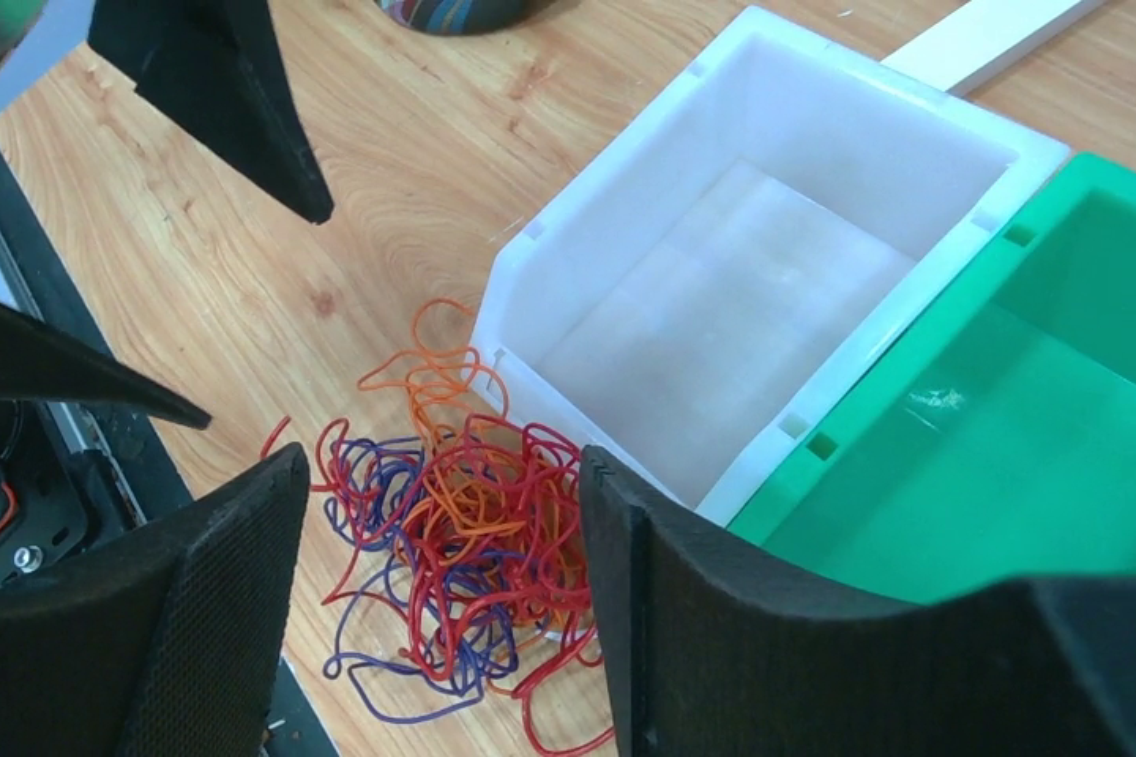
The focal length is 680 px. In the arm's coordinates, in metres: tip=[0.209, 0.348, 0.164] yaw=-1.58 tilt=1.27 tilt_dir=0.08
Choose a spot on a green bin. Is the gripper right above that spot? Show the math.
Green bin: pixel (1010, 410)
Going straight down, the gripper lands at: (535, 539)
Offset right in the image ≈ 0.178 m
Offset up in the image ≈ 0.047 m
Image right, in the arm's axes = (cos(yaw), sin(yaw)) = (cos(-1.58), sin(-1.58)) = (-0.009, -1.000)
Image up, in the arm's axes = (-sin(yaw), cos(yaw)) = (1.000, -0.009)
Move = offset right × image right + offset up × image up = 0.178 × (-0.009, -1.000) + 0.047 × (1.000, -0.009) = (0.045, -0.178) m
Goal = tip + move = (0.209, 0.348) + (0.045, -0.178) = (0.254, 0.170) m
Length of the move = √(0.045² + (-0.178)²) = 0.184 m
Lined up (within 0.02 m)? 0.184 ≥ 0.02, so no
